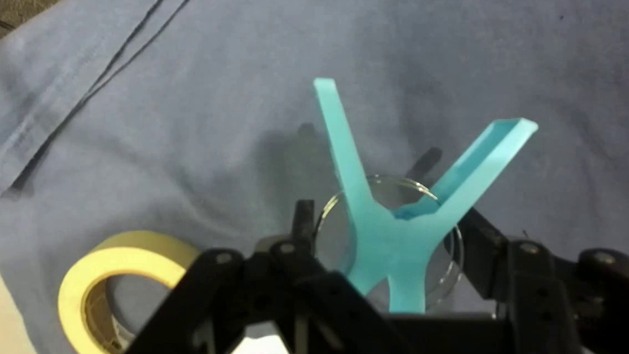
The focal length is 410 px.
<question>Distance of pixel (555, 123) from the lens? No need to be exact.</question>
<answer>I'd estimate 23 cm.</answer>
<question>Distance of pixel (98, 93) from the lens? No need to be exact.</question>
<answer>I'd estimate 24 cm.</answer>
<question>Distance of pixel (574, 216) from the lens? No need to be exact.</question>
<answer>I'd estimate 24 cm.</answer>
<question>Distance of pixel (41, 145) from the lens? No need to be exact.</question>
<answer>I'd estimate 26 cm.</answer>
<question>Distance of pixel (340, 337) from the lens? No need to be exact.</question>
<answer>I'd estimate 8 cm.</answer>
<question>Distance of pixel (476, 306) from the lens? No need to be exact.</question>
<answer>I'd estimate 27 cm.</answer>
